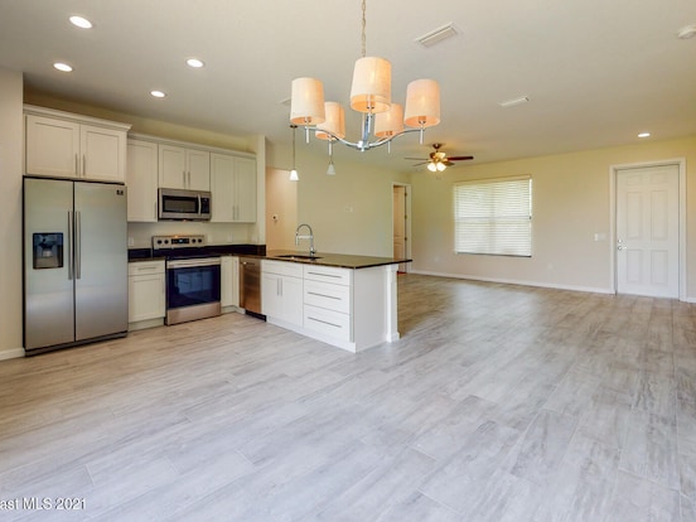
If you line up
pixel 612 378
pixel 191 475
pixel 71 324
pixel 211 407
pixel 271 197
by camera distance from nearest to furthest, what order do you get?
pixel 191 475 < pixel 211 407 < pixel 612 378 < pixel 71 324 < pixel 271 197

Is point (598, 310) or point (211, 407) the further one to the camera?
point (598, 310)

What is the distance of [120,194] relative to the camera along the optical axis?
4.06m

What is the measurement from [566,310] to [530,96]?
3.25m

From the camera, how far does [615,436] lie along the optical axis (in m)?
2.26

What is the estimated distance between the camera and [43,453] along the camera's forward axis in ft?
6.58

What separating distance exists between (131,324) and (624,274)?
8.38m

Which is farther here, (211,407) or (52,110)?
(52,110)

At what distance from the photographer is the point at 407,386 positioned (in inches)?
116

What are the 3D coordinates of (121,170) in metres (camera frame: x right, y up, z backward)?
(-2.69, 1.07, -4.20)

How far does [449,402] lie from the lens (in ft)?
8.78

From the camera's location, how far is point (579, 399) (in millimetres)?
2767

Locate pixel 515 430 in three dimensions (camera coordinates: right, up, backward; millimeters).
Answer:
(1043, -1063, -2322)

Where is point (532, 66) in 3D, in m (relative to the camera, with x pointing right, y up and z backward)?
(1.74, 1.84, -3.48)

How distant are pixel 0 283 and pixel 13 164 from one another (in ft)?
3.84

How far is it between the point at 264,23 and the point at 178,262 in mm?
3221

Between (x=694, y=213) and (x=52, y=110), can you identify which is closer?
(x=52, y=110)

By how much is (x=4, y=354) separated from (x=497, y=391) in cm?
462

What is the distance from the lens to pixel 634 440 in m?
2.22

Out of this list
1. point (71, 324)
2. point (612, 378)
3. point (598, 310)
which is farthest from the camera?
point (598, 310)

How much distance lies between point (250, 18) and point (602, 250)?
730cm

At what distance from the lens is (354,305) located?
3.74 m

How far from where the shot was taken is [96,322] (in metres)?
3.96
